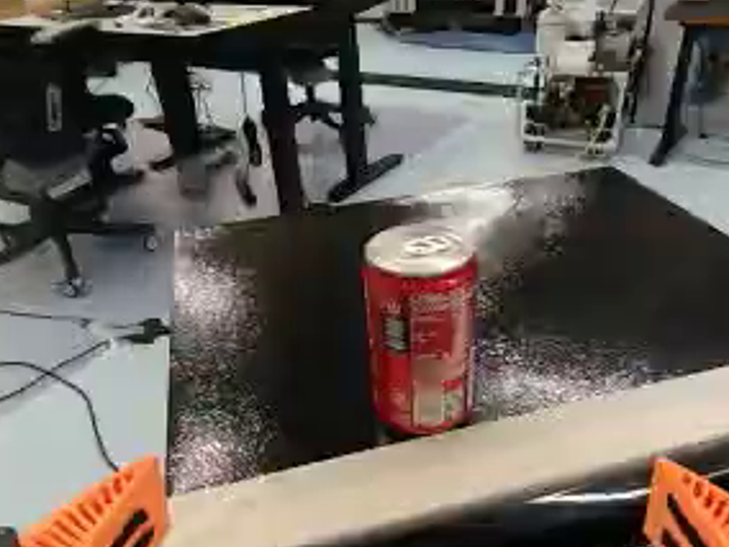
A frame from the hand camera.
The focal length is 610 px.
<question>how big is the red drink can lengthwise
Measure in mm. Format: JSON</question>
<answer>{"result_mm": 115}</answer>
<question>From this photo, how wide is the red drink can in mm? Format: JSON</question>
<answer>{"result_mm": 53}</answer>
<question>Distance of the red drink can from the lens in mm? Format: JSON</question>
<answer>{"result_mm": 300}</answer>
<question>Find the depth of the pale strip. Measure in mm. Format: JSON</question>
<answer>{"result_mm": 322}</answer>
